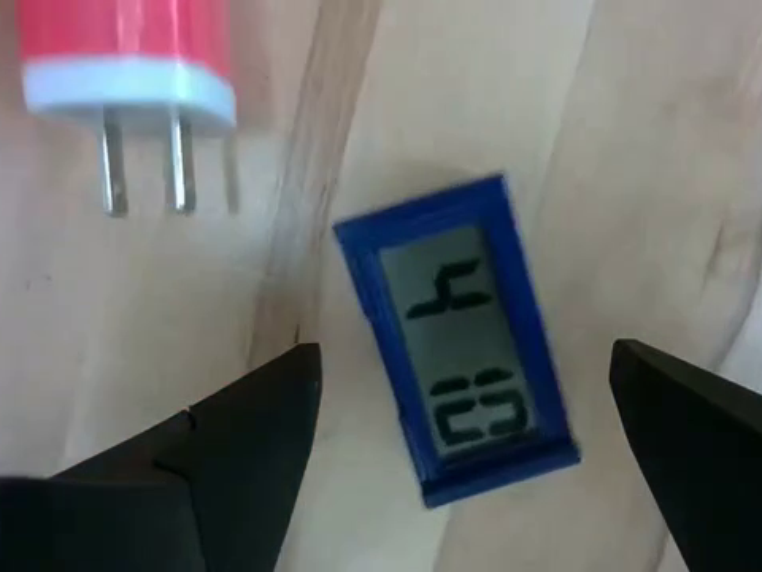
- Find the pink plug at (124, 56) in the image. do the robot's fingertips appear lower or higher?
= lower
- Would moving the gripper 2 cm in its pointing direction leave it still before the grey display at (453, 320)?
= no
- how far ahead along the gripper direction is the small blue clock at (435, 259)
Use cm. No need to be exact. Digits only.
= 1
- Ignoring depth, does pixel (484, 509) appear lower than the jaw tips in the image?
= yes
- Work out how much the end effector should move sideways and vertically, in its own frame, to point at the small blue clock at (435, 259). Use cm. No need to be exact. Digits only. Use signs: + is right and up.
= [-1, 2]
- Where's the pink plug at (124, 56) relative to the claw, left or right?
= left
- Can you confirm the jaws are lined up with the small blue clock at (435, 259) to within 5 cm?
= yes
